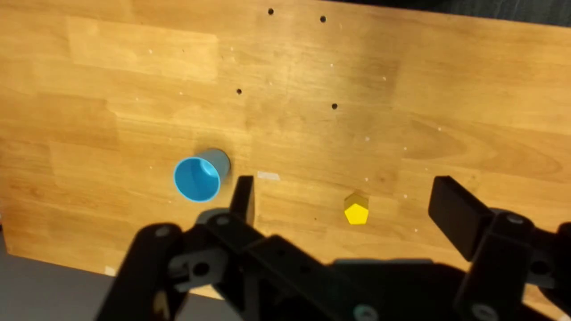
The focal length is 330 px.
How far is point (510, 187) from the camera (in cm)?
51.1
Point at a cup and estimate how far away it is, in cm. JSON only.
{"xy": [201, 170], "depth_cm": 58.5}
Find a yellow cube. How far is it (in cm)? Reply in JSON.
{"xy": [355, 202], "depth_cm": 54.4}
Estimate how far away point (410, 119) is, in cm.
50.3
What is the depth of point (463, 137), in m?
0.50
